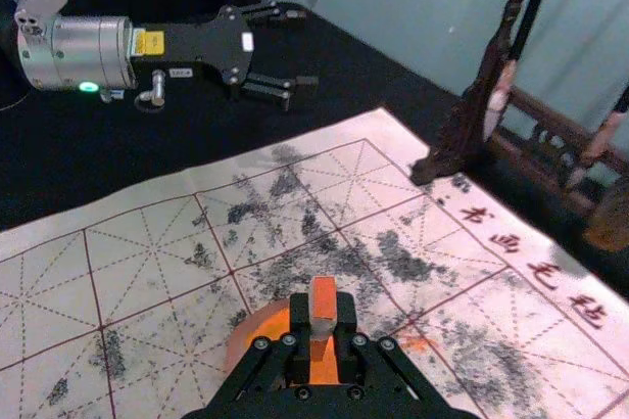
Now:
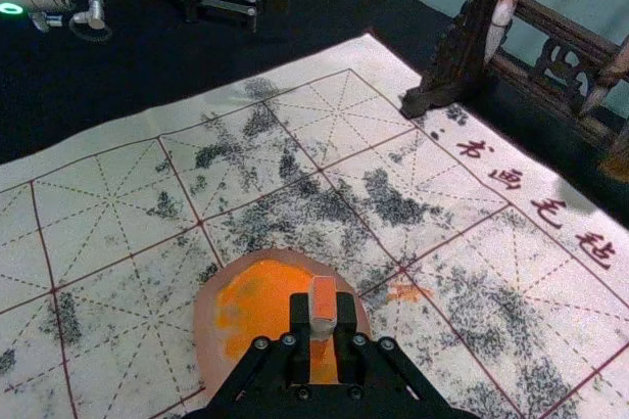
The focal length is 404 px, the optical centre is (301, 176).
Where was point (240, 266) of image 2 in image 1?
[266, 313]
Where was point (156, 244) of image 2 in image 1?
[192, 290]
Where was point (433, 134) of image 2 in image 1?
[439, 200]
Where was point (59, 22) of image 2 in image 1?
[121, 96]
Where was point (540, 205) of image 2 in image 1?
[536, 268]
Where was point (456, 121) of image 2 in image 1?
[460, 189]
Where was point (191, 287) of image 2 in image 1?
[222, 330]
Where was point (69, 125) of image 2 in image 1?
[118, 180]
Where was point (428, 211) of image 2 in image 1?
[434, 269]
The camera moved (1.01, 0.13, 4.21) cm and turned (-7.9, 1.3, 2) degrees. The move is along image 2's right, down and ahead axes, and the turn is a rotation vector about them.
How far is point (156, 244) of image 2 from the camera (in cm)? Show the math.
Same point in image 1: (192, 290)
Lens distortion: small
Without the rotation = (192, 290) rotated by (7.9, -1.3, -2) degrees = (188, 236)
Parallax in x = 188 - 156 = 32 px
Pixels from centre = 188 - 301 = -113 px
Depth = (focal length × move right - pixels from centre × move ahead) / parallax = (404 × 1.01 - (-113) × 4.21) / 32 = (408.04 - (-475.73)) / 32 = 883.77 / 32 = 27.6 cm
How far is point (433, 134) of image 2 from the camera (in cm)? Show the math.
Same point in image 1: (439, 200)
Lens distortion: small
Without the rotation = (439, 200) rotated by (7.9, -1.3, -2) degrees = (429, 140)
Parallax in y = 140 - 134 = 6 px, too small to triangulate
Estimated depth ≈ 33.6 cm
